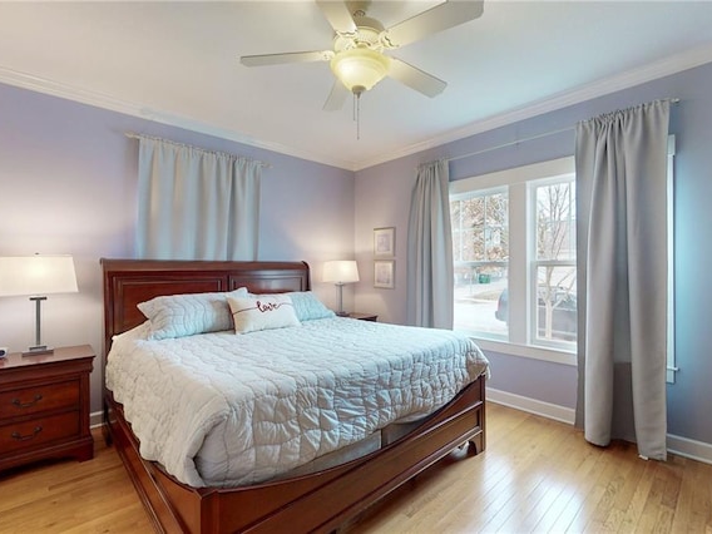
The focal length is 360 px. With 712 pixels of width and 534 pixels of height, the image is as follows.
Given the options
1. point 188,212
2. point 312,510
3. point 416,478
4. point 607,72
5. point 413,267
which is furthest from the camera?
point 413,267

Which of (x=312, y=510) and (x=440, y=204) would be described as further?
(x=440, y=204)

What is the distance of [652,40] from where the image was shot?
7.36 ft

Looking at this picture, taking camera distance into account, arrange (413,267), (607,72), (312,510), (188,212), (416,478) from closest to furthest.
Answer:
(312,510), (416,478), (607,72), (188,212), (413,267)

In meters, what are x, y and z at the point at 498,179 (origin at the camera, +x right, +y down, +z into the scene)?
(1.31, -0.81, 3.36)

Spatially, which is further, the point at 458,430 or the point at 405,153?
the point at 405,153

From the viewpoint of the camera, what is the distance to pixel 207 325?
2.59 meters

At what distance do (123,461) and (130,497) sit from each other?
1.23ft

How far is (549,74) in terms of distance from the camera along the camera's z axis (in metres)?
2.60

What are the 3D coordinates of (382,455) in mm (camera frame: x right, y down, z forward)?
(131, 941, 1791)

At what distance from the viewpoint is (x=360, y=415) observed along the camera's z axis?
5.48ft

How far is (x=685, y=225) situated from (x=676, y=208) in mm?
121

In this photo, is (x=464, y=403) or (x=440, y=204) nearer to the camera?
(x=464, y=403)

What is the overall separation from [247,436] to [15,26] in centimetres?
262

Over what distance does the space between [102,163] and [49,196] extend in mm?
447

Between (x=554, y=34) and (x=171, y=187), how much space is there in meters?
3.02

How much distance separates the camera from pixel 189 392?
140cm

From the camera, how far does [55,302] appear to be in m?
2.60

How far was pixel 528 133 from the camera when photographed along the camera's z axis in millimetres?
3184

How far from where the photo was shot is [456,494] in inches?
79.2

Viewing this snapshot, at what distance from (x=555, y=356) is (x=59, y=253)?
3992mm

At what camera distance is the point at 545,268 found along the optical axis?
319 centimetres

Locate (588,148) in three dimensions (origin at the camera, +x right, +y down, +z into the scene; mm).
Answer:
(1745, -892, 2761)
